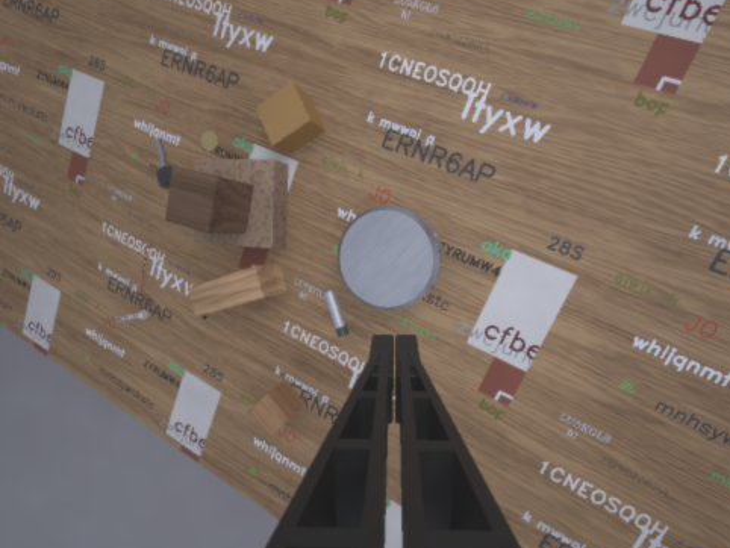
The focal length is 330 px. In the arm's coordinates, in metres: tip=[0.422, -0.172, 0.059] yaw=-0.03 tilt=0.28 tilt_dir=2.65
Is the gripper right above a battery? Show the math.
Battery: at (336, 314)
Where the gripper would land: (436, 298)
Error right in the picture ≈ -0.090 m
Error up in the picture ≈ -0.017 m
Picture right, in the arm's axes = (cos(yaw), sin(yaw)) = (cos(-0.03), sin(-0.03)) = (1.000, -0.030)
Picture up, in the arm's axes = (-sin(yaw), cos(yaw)) = (0.030, 1.000)
Move = error right × picture right + error up × picture up = -0.090 × (1.000, -0.030) + (-0.017) × (0.030, 1.000) = (-0.091, -0.014) m
Goal = tip + move = (0.422, -0.172) + (-0.091, -0.014) = (0.331, -0.186) m
Distance to move = √((-0.091)² + (-0.014)²) = 0.092 m
Lined up (within 0.02 m)? 0.092 ≥ 0.02, so no
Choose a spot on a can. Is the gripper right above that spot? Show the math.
Can: at (389, 258)
Where the gripper would land: (436, 298)
Error right in the picture ≈ -0.032 m
Error up in the picture ≈ 0.037 m
Picture right, in the arm's axes = (cos(yaw), sin(yaw)) = (cos(-0.03), sin(-0.03)) = (1.000, -0.030)
Picture up, in the arm's axes = (-sin(yaw), cos(yaw)) = (0.030, 1.000)
Move = error right × picture right + error up × picture up = -0.032 × (1.000, -0.030) + 0.037 × (0.030, 1.000) = (-0.031, 0.038) m
Goal = tip + move = (0.422, -0.172) + (-0.031, 0.038) = (0.391, -0.134) m
Distance to move = √((-0.031)² + 0.038²) = 0.049 m
Lined up (within 0.02 m)? 0.049 ≥ 0.02, so no
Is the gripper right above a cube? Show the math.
Cube: at (208, 202)
Where the gripper would land: (436, 298)
Error right in the picture ≈ -0.172 m
Error up in the picture ≈ 0.081 m
Picture right, in the arm's axes = (cos(yaw), sin(yaw)) = (cos(-0.03), sin(-0.03)) = (1.000, -0.030)
Picture up, in the arm's axes = (-sin(yaw), cos(yaw)) = (0.030, 1.000)
Move = error right × picture right + error up × picture up = -0.172 × (1.000, -0.030) + 0.081 × (0.030, 1.000) = (-0.170, 0.086) m
Goal = tip + move = (0.422, -0.172) + (-0.170, 0.086) = (0.252, -0.086) m
Distance to move = √((-0.170)² + 0.086²) = 0.191 m
Lined up (within 0.02 m)? 0.191 ≥ 0.02, so no
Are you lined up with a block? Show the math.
Block: at (237, 289)
Where the gripper would land: (436, 298)
Error right in the picture ≈ -0.174 m
Error up in the picture ≈ 0.006 m
Picture right, in the arm's axes = (cos(yaw), sin(yaw)) = (cos(-0.03), sin(-0.03)) = (1.000, -0.030)
Picture up, in the arm's axes = (-sin(yaw), cos(yaw)) = (0.030, 1.000)
Move = error right × picture right + error up × picture up = -0.174 × (1.000, -0.030) + 0.006 × (0.030, 1.000) = (-0.174, 0.011) m
Goal = tip + move = (0.422, -0.172) + (-0.174, 0.011) = (0.248, -0.161) m
Distance to move = √((-0.174)² + 0.011²) = 0.174 m
Lined up (within 0.02 m)? 0.174 ≥ 0.02, so no
